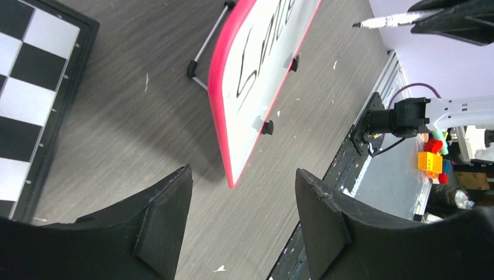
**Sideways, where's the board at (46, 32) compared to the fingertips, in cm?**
Approximately 19.2 centimetres to the left.

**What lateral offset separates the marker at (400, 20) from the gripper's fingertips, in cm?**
For the marker at (400, 20): 13.6 centimetres to the right.

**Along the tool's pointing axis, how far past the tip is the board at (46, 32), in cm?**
The board at (46, 32) is 15.5 centimetres ahead.

